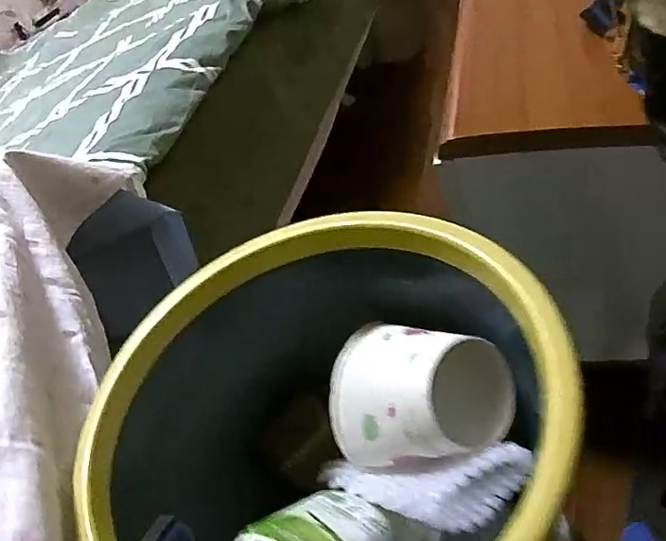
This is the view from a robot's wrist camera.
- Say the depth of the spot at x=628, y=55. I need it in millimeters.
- 497 mm
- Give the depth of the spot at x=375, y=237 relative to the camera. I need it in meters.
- 0.296 m
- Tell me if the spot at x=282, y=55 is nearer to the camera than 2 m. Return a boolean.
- true
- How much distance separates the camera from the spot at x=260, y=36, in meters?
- 1.137 m
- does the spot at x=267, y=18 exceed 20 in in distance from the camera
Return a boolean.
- true
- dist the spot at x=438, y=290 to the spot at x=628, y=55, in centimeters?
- 38.8 cm
